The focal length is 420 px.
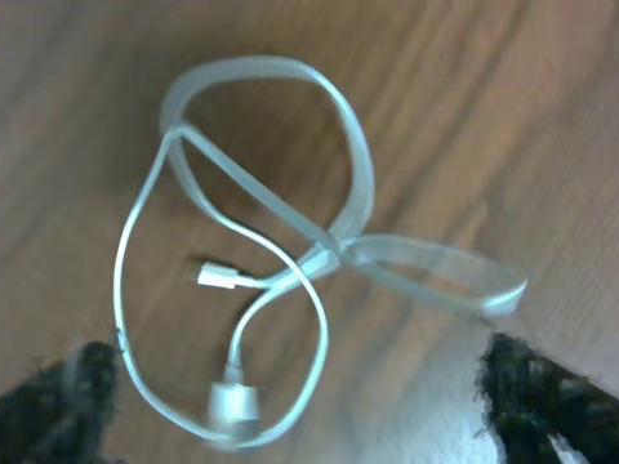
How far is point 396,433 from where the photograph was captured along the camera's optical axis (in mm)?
194

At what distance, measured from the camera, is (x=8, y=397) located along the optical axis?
0.072m

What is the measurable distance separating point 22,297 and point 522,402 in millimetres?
226

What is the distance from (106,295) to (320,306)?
0.351 ft

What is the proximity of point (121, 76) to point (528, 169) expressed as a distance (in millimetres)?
205

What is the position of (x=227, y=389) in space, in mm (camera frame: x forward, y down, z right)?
(199, 76, -39)

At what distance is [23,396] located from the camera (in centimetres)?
7.3

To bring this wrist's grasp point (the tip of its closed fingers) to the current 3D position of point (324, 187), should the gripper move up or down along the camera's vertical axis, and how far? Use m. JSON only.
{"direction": "up", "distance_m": 0.056}

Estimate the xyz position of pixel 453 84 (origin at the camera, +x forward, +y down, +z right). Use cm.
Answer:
(20.1, -7.0, 6.8)

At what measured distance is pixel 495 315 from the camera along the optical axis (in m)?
0.195

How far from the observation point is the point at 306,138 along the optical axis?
203 mm

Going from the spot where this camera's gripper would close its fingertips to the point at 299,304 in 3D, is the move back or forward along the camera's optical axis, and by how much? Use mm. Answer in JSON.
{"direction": "forward", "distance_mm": 105}

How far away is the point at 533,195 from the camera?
0.197m

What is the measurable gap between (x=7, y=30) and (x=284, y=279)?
20.0 cm

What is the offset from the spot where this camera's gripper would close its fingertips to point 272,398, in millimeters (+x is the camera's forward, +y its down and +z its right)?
(103, 45, -13)

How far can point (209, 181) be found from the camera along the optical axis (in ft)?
0.672

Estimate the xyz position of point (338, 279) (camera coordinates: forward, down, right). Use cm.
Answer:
(19.9, 2.2, 1.4)

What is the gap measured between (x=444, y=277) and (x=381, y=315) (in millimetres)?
34

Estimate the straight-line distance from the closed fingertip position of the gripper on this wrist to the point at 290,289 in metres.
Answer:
0.106

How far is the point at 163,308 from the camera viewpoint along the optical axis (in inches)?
7.99

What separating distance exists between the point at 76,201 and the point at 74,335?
68mm

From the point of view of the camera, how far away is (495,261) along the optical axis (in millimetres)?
196
